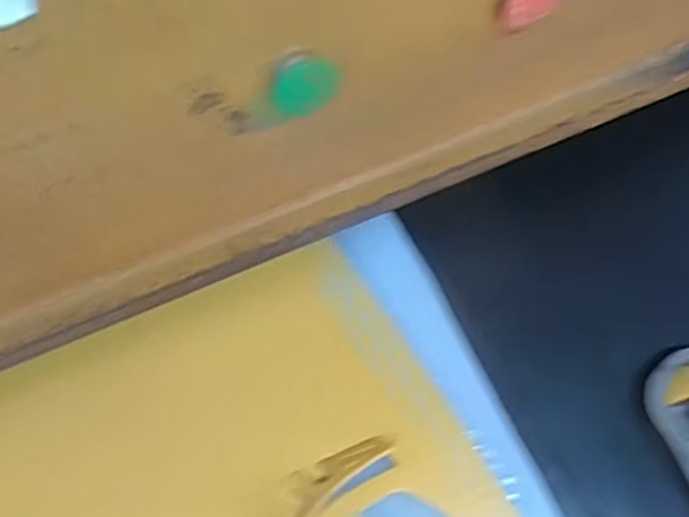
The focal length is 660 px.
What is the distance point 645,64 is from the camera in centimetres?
54.0

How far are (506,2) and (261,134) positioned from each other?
6.56 inches

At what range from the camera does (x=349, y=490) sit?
426 millimetres

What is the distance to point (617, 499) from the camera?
470 millimetres

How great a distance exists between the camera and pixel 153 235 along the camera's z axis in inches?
17.55

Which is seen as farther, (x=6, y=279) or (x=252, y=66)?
(x=6, y=279)

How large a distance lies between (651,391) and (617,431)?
45 millimetres

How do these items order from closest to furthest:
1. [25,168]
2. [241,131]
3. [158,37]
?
1. [158,37]
2. [25,168]
3. [241,131]

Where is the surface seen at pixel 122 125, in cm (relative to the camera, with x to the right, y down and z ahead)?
(-12.1, -7.3, 35.8)

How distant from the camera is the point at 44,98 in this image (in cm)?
31.6

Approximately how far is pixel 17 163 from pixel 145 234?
0.370ft

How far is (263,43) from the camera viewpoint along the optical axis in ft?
1.133

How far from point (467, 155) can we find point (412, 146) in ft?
0.158

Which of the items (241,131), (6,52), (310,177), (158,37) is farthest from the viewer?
(310,177)

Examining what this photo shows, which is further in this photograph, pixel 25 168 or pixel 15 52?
pixel 25 168

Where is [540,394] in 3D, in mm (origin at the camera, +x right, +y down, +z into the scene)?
(158, 110, 527)

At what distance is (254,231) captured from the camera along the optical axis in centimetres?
47.5

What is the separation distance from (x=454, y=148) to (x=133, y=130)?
238mm

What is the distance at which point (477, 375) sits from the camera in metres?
0.481

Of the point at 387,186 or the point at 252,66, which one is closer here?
the point at 252,66

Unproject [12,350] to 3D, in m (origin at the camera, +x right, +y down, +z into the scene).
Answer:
(-0.221, 0.061, 0.436)

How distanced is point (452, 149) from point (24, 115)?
0.967ft

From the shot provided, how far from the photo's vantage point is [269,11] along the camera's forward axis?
33.3 centimetres
